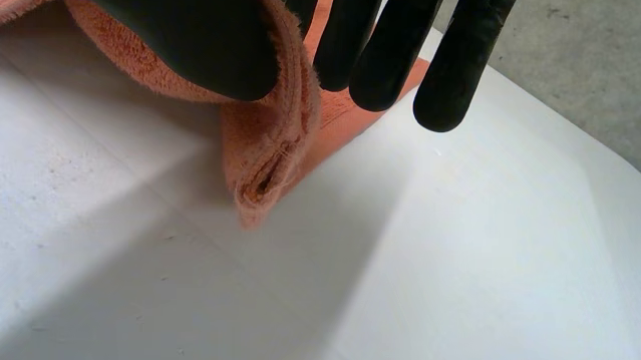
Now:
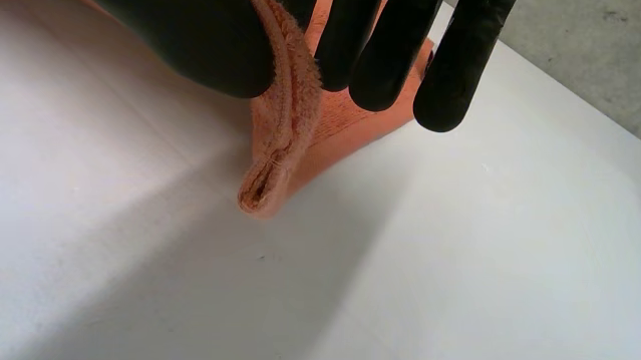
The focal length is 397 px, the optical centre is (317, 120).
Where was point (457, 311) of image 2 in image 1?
[407, 297]
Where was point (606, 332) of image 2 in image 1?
[565, 314]
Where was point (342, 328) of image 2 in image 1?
[268, 318]
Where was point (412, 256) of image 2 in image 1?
[356, 239]
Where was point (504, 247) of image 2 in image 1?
[457, 230]
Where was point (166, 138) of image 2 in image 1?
[62, 109]
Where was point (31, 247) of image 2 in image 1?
out of view
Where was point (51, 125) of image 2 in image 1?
out of view
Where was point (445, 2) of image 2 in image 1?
hidden
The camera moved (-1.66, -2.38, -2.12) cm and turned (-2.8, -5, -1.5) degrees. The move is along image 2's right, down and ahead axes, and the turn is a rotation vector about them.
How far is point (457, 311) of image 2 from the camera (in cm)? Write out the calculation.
Same point in image 1: (407, 297)
Lens distortion: small
Without the rotation = (407, 297) rotated by (2.8, 5, 1.5) degrees = (437, 281)
Disparity in y = 281 − 311 = -30 px
Pixels from centre = 281 − 120 = 161 px
Depth = (focal length × move down − pixels from centre × move ahead) / disparity = (397 × (-2.38) − 161 × (-2.12)) / (-30) = (-944.86 − (-341.32)) / (-30) = -603.54 / (-30) = 20.1 cm
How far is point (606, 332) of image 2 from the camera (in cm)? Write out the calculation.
Same point in image 1: (565, 314)
Lens distortion: small
Without the rotation = (565, 314) rotated by (2.8, 5, 1.5) degrees = (604, 308)
Disparity in y = 308 − 332 = -24 px
Pixels from centre = 308 − 120 = 188 px
Depth = (focal length × move down − pixels from centre × move ahead) / disparity = (397 × (-2.38) − 188 × (-2.12)) / (-24) = (-944.86 − (-398.56)) / (-24) = -546.3 / (-24) = 22.8 cm
